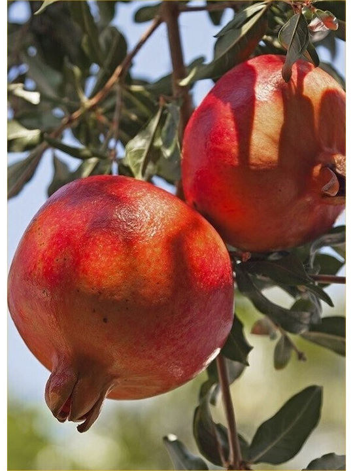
Operator: i need the depth for the leaf at 210,434
Robot: 0.589 m
Operator: What distance separates the ripe red pomegranate at 118,293 from the camera?
Robot: 0.425 m
Operator: Tell me if the spot at 288,170 is farther away than the spot at 304,316. Write 1 for yes and 0 for no.
Robot: 0
